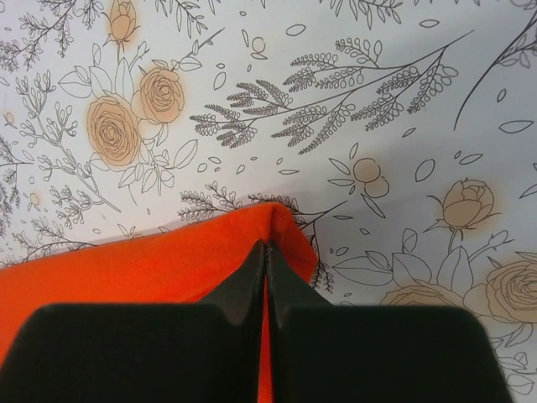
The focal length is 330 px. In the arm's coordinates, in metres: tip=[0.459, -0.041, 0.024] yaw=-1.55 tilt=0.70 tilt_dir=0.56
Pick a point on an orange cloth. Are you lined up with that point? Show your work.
Orange cloth: at (176, 266)
Spot straight below the gripper: (274, 239)
Error right in the picture ≈ -0.058 m
Error up in the picture ≈ -0.025 m
Picture right, in the arm's axes = (cos(yaw), sin(yaw)) = (cos(-1.55), sin(-1.55)) = (0.021, -1.000)
Picture up, in the arm's axes = (-sin(yaw), cos(yaw)) = (1.000, 0.021)
Move = error right * picture right + error up * picture up = -0.058 * (0.021, -1.000) + (-0.025) * (1.000, 0.021) = (-0.026, 0.057) m
New position = tip + move = (0.459, -0.041) + (-0.026, 0.057) = (0.433, 0.016) m
Distance to move = sqrt((-0.026)^2 + 0.057^2) = 0.063 m
Lined up (within 0.02 m)? 0.063 >= 0.02, so no
